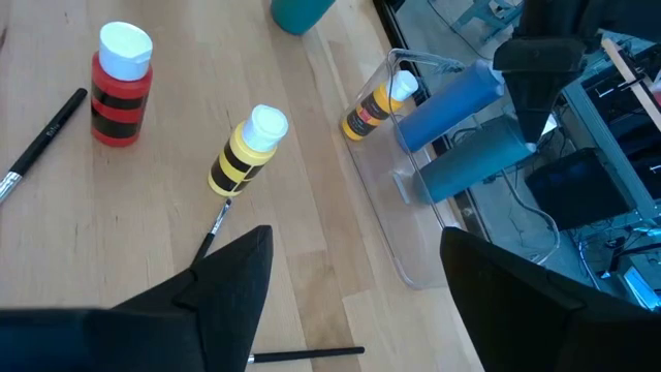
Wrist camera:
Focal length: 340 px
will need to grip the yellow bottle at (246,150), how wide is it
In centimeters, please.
Approx. 3.1 cm
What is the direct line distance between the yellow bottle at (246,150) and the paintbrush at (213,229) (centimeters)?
Approx. 7.8 cm
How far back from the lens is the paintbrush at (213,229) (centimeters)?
Approx. 27.2 cm
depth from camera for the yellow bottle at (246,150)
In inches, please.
Approx. 9.4 in
